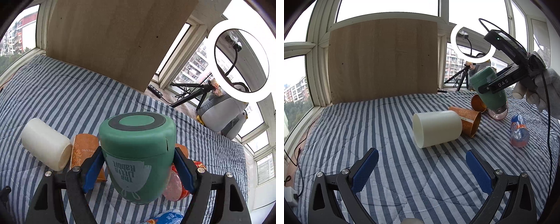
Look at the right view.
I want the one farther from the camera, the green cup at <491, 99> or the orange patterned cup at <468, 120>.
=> the orange patterned cup
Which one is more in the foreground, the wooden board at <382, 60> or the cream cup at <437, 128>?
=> the cream cup
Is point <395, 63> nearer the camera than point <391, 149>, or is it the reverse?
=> point <391, 149>
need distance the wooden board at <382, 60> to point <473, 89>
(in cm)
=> 59.4 centimetres
